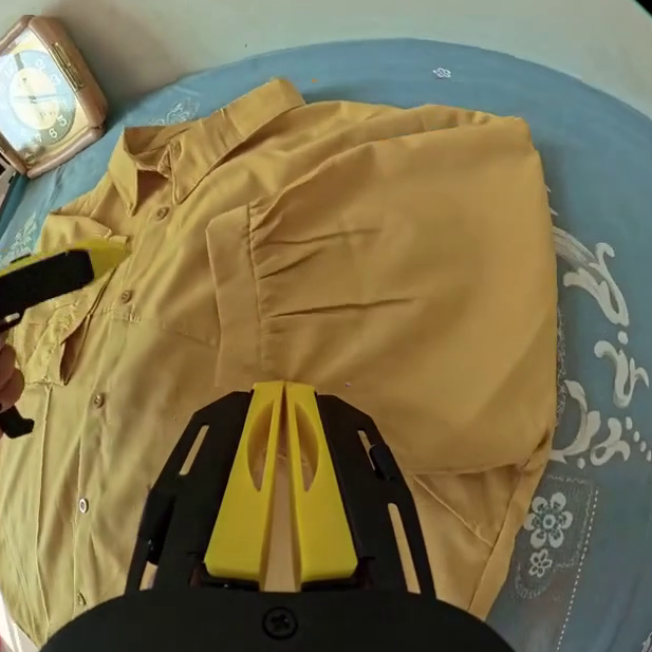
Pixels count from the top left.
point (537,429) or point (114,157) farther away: point (114,157)
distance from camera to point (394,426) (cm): 16
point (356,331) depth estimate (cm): 19
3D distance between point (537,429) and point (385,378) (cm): 10
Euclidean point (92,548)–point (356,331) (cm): 30
